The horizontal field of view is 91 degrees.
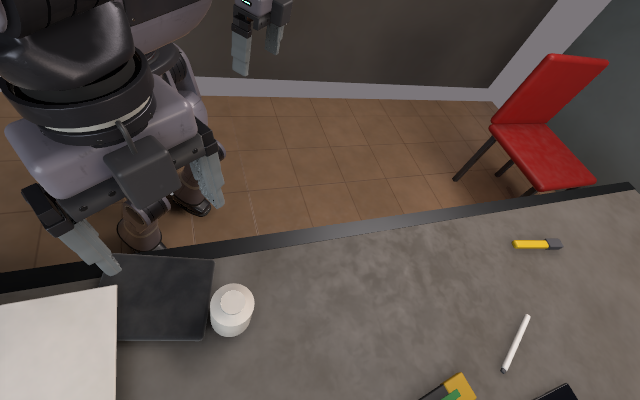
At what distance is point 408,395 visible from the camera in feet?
2.065

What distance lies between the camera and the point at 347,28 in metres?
2.219

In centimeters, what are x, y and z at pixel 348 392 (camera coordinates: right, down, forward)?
(5.4, 36.6, 60.5)

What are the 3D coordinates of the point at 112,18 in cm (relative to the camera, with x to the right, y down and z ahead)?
(-10.5, -9.2, 16.0)

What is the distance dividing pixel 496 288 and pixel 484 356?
7.60 inches

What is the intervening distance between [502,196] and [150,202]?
8.283ft

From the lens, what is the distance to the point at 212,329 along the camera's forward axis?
607 millimetres

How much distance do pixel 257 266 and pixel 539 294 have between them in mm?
759

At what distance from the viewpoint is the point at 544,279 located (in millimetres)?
899

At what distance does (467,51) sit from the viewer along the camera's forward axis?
2.729 m

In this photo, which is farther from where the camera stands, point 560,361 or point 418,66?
point 418,66

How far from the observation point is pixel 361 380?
0.623 m

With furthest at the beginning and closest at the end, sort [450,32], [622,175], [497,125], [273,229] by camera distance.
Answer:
[450,32], [622,175], [497,125], [273,229]

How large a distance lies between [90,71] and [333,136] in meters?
2.080

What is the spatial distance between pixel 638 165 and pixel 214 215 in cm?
261.1

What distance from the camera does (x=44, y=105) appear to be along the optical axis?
0.501 feet

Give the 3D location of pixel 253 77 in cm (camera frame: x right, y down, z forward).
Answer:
(-48.5, -89.3, 231.7)

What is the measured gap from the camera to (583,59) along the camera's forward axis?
1.647 metres

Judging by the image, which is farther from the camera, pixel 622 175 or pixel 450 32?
pixel 450 32

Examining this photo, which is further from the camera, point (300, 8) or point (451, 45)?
point (451, 45)

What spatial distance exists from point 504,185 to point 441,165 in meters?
0.515

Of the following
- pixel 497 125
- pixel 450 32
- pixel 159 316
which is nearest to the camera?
pixel 159 316

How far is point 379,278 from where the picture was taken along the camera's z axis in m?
0.764
